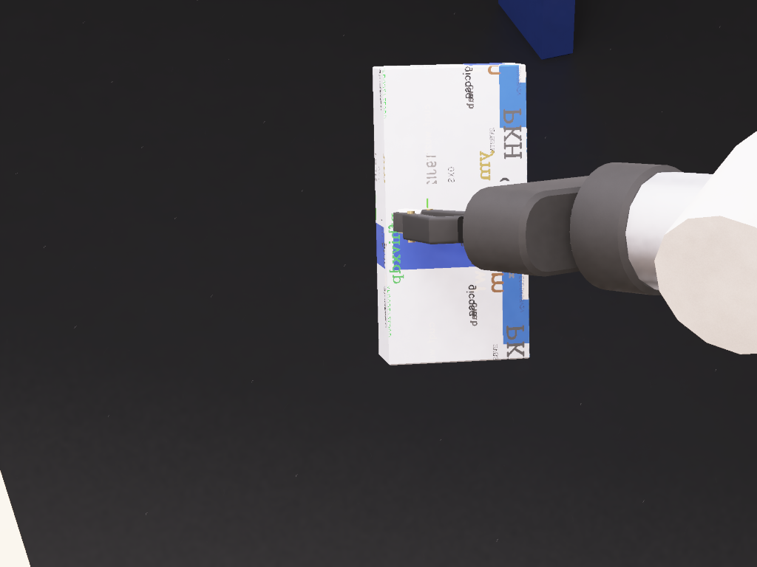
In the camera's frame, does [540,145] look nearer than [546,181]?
No

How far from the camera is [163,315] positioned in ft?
9.458

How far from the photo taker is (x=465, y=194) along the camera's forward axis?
1.337 m

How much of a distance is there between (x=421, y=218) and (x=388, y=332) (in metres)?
0.105

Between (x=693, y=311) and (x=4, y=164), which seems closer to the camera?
(x=693, y=311)

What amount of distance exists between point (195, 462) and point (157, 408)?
113 mm

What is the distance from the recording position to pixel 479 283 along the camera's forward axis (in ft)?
4.414

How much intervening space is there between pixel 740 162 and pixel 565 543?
141.3 cm

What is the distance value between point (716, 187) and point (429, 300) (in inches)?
9.59

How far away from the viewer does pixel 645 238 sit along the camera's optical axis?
1.199 meters

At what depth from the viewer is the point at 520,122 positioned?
4.385 ft

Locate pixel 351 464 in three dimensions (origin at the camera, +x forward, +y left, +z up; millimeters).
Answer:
(2650, 33, -219)

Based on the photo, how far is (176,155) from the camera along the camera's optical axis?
3.173m

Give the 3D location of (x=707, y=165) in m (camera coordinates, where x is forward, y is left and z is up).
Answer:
(3.128, -0.469, 0.169)

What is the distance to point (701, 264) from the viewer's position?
1.151 metres

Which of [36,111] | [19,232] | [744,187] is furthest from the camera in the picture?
[36,111]

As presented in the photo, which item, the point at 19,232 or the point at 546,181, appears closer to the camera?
the point at 546,181

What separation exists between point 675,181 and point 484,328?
194 mm

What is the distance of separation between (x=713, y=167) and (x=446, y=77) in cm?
185.1

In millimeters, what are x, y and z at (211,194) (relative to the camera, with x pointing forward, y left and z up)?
(3095, 235, 126)

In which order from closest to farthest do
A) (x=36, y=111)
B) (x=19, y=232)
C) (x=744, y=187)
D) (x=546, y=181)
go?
(x=744, y=187), (x=546, y=181), (x=19, y=232), (x=36, y=111)

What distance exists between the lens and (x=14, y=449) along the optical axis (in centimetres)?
268.2

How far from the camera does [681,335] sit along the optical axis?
111.41 inches
